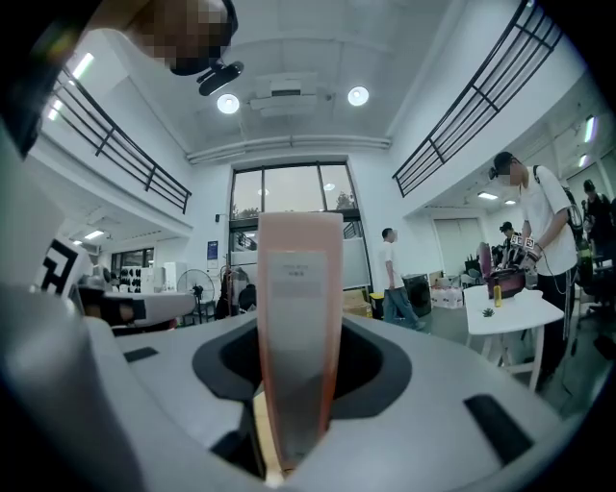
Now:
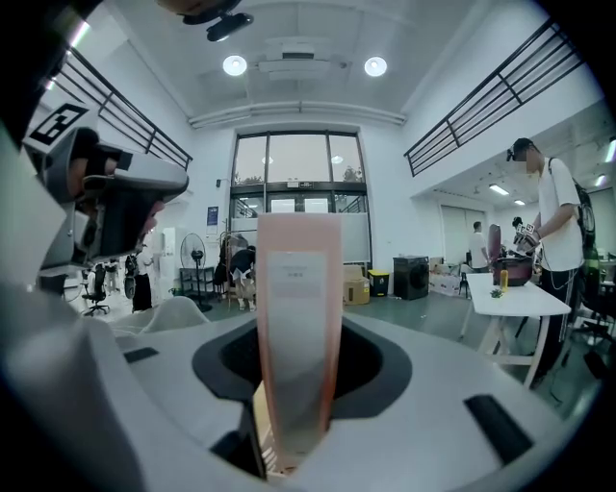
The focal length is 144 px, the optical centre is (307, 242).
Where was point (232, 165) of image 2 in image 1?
[230, 199]
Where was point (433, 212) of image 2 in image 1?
[427, 228]
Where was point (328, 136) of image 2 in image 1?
[319, 167]
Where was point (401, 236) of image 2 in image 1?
[399, 257]
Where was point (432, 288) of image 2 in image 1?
[435, 304]
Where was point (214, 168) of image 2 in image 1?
[212, 203]
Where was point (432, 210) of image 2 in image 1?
[426, 226]
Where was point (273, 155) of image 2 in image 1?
[269, 187]
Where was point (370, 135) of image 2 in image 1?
[358, 161]
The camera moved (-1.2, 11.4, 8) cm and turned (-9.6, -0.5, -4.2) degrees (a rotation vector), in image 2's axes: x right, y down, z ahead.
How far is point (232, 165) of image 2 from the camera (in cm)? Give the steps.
Match in image 1: (230, 199)
Lens distortion: too large to triangulate
Estimated depth ~ 316.1 cm
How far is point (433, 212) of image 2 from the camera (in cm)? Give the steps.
Match in image 1: (427, 228)
Lens distortion: too large to triangulate
Estimated depth ~ 306.7 cm
